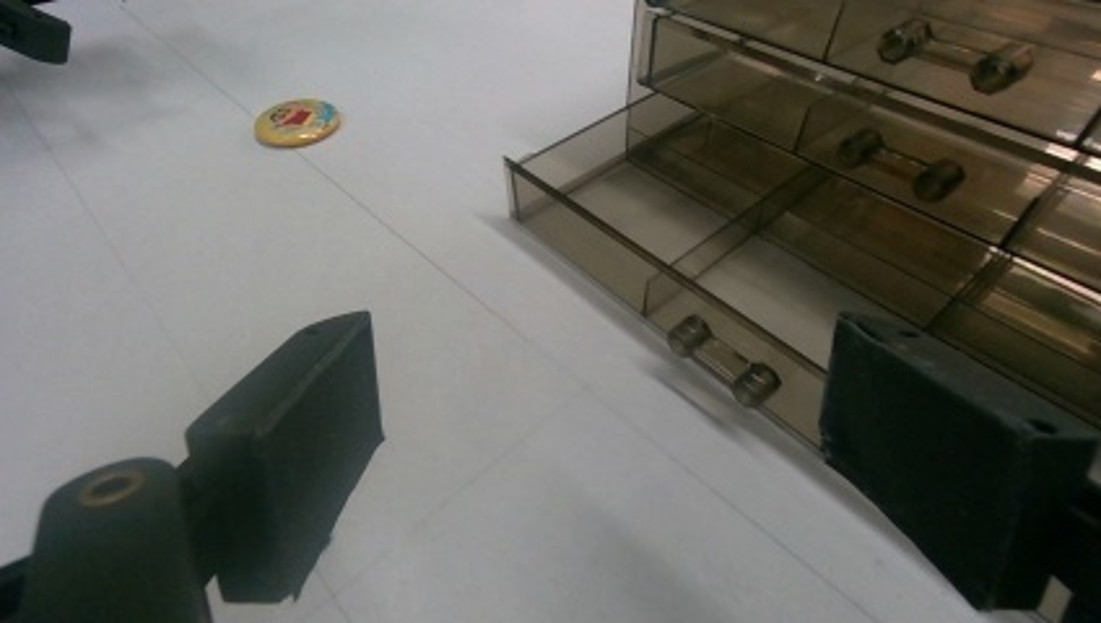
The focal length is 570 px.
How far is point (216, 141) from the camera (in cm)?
29.7
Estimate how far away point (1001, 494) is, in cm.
6.4
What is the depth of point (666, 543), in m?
0.15
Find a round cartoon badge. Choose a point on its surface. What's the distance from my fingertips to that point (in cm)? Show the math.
Where the fingertips would meet: at (594, 343), depth ≈ 11.2 cm
Round cartoon badge: at (299, 123), depth ≈ 29.6 cm
Forward = object depth - fingertip depth = 29.6 - 11.2 = 18.4 cm
Right of the fingertips ≈ -14.0 cm
Down from the fingertips ≈ -10.5 cm
Distance = √(forward² + right² + down²) = √(18.4² + (-14.0)² + (-10.5)²) = 25.4 cm
